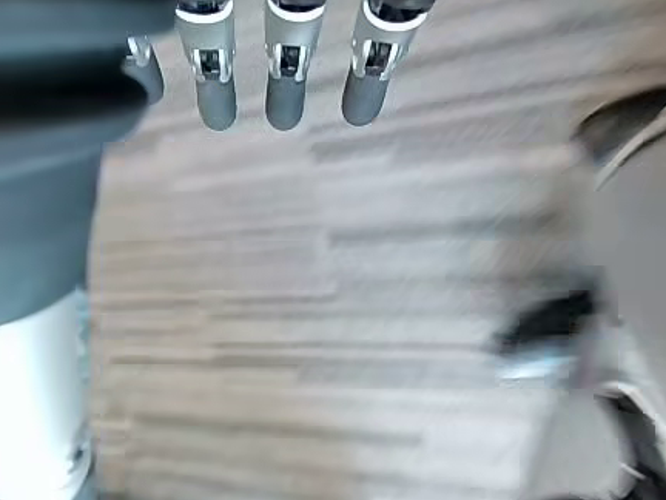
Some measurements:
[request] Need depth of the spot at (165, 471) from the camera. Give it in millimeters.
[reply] around 944 mm
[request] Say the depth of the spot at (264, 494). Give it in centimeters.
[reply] around 90.8 cm
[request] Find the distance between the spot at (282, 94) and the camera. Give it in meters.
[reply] around 0.161 m
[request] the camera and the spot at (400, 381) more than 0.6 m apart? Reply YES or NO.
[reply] YES
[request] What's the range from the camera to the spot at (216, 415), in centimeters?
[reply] around 88.7 cm
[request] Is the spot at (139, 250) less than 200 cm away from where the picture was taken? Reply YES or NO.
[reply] YES
